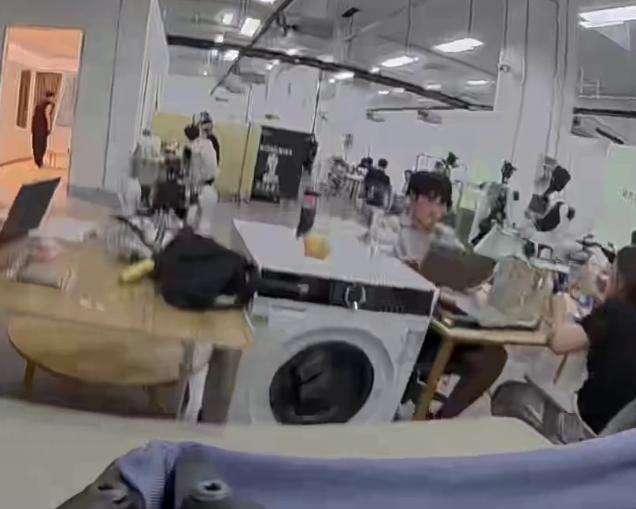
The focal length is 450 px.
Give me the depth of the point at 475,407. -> 1981 millimeters
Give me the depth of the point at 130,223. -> 1355 millimeters
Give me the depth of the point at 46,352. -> 1234 millimeters
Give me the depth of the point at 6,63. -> 4538 millimeters
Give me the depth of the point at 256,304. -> 1251 millimeters
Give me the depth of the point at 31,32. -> 4566 millimeters
